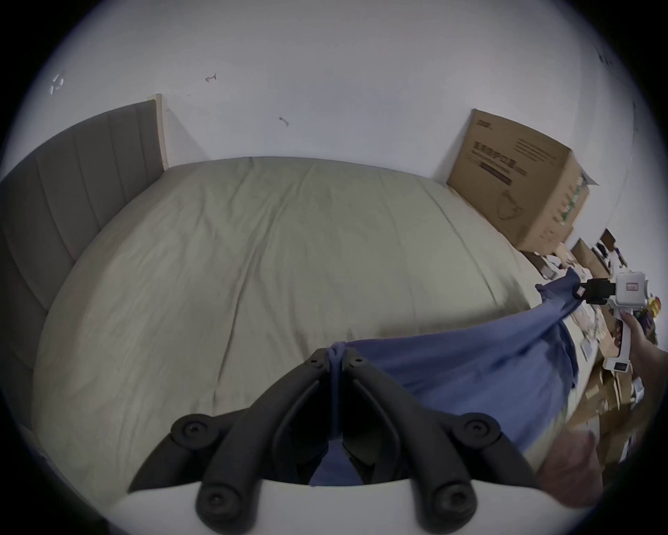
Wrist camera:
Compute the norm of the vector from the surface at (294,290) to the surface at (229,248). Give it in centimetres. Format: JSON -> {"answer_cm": 15.0}
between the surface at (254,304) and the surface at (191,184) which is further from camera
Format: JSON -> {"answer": "surface at (191,184)"}
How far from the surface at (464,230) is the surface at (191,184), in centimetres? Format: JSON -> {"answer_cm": 90.3}
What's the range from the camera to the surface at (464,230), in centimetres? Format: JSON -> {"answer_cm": 54.0}
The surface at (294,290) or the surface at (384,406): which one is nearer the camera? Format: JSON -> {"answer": "surface at (384,406)"}
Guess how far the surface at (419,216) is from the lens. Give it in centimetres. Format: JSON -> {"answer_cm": 53.4}
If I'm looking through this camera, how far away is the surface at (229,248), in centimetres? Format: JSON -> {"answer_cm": 31.9}
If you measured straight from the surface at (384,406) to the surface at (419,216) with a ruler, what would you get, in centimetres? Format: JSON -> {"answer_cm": 56.7}
